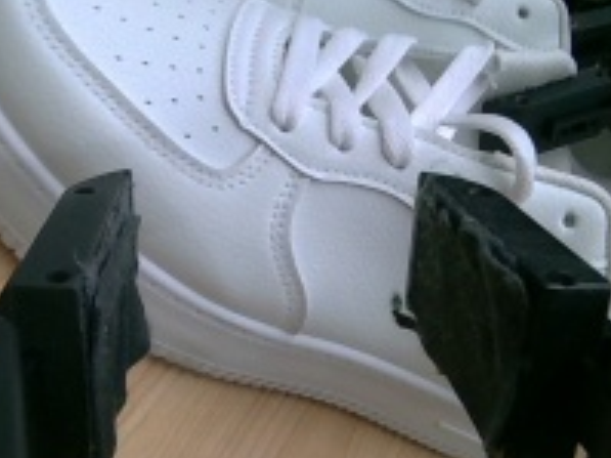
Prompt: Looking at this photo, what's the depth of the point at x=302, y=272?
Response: 179 mm

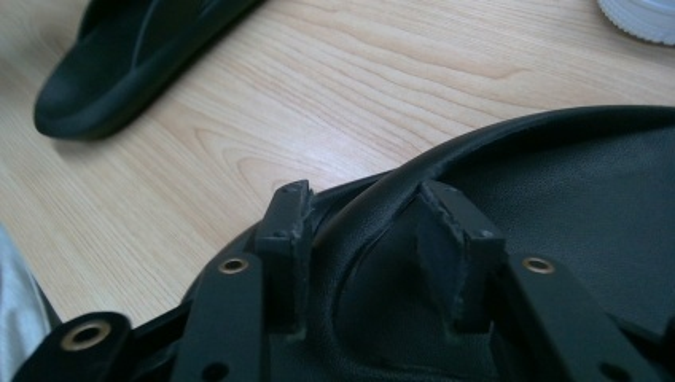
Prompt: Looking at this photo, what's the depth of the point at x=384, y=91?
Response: 203 mm

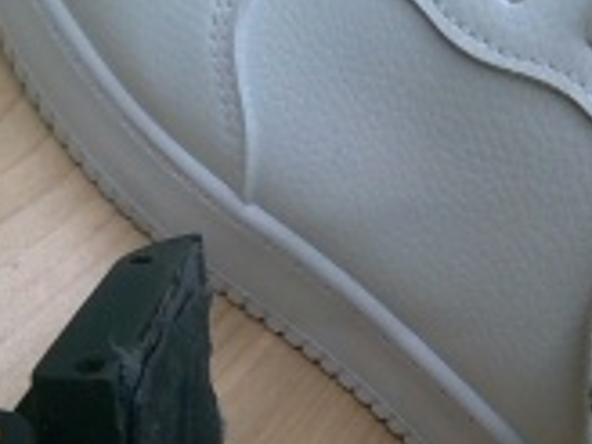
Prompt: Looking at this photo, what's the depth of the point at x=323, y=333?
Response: 161 mm

